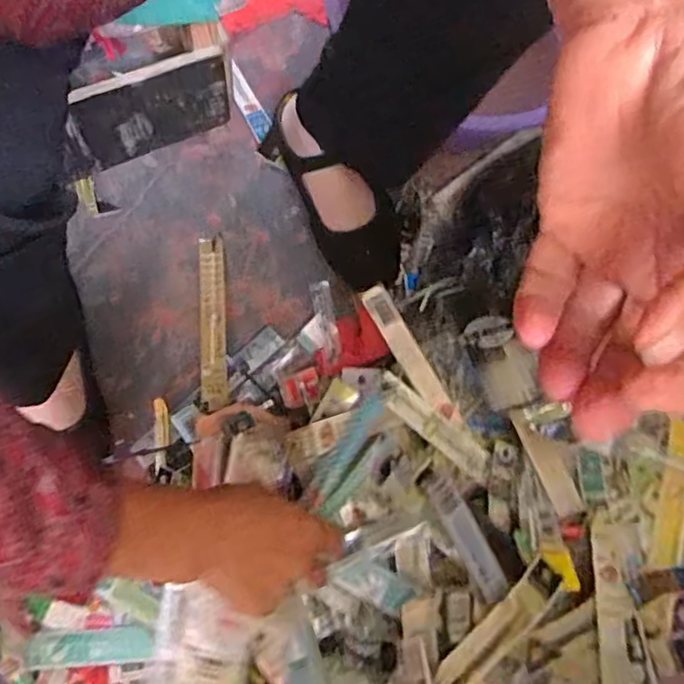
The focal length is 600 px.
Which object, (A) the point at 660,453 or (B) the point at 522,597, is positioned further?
(A) the point at 660,453

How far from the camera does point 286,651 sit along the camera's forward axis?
0.485m

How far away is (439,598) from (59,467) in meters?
0.319

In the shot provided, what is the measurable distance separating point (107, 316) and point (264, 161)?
0.786 feet

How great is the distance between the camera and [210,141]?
2.093 ft

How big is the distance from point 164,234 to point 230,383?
0.179 meters

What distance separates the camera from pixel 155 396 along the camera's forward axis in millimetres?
571

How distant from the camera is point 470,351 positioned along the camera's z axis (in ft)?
1.932

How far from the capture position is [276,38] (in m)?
0.682

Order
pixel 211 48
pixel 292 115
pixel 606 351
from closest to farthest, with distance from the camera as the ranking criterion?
1. pixel 606 351
2. pixel 211 48
3. pixel 292 115

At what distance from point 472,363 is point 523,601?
195 millimetres

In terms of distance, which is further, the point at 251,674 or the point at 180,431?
the point at 180,431

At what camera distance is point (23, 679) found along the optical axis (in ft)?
1.631

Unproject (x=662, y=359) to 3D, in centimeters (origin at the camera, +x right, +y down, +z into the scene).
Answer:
(8.5, 0.3, 17.8)

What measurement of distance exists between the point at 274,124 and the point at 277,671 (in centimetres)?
51.7

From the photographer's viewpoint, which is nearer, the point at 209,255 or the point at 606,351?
the point at 606,351

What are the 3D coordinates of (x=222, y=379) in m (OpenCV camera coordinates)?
(-0.119, 0.034, 0.579)

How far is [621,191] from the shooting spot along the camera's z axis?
0.640ft

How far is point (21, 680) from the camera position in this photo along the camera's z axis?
496mm

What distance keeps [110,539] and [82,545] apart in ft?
0.052

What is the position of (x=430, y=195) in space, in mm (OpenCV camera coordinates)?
(92, -161, 646)

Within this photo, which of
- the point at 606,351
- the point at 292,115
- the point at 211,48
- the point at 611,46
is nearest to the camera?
the point at 611,46

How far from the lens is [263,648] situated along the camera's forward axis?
1.610 ft
